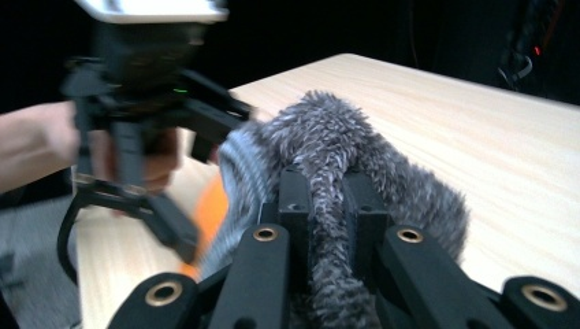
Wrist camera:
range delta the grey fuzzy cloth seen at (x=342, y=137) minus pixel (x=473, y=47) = -140.1 centimetres
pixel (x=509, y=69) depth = 157.4 centimetres
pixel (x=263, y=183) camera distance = 8.9 centimetres
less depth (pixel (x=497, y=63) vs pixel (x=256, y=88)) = pixel (x=256, y=88)
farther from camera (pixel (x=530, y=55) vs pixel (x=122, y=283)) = pixel (x=530, y=55)
